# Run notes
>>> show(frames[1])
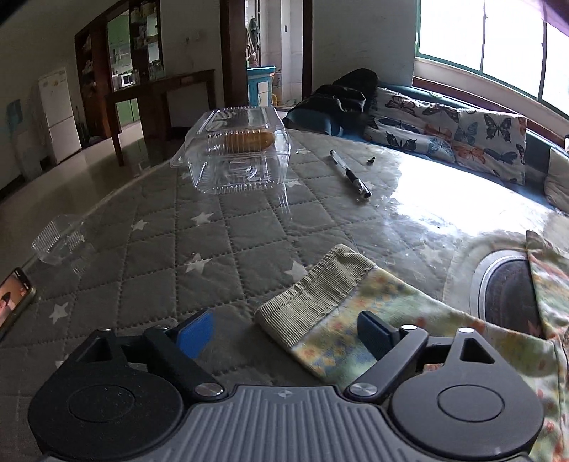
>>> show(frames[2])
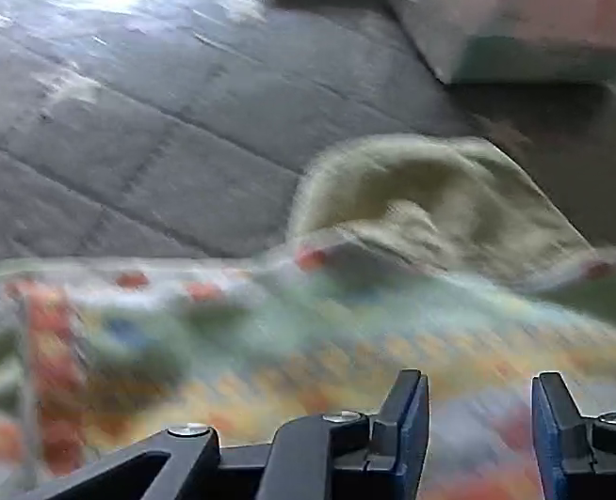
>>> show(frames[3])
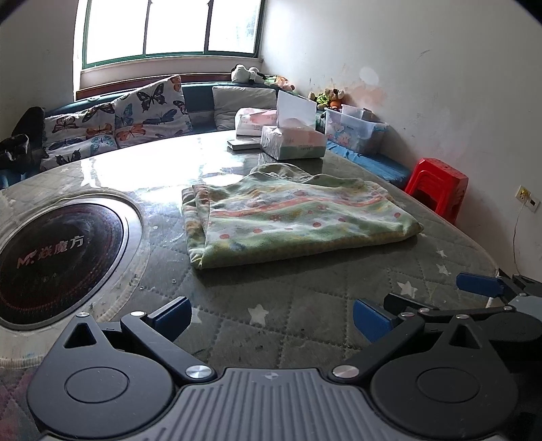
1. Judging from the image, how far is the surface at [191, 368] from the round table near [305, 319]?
6.1 in
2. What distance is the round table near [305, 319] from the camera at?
8.1 in
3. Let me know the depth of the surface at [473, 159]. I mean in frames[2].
10.0 in
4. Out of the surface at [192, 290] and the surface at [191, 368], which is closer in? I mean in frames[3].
The surface at [191, 368]
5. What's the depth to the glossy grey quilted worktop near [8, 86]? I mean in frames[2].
10.2 in
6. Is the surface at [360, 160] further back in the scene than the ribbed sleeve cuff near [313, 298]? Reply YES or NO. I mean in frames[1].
YES
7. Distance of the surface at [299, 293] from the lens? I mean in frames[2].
7.7 in
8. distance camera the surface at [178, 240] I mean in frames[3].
10.4 in
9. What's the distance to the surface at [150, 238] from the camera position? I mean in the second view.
9.1 in
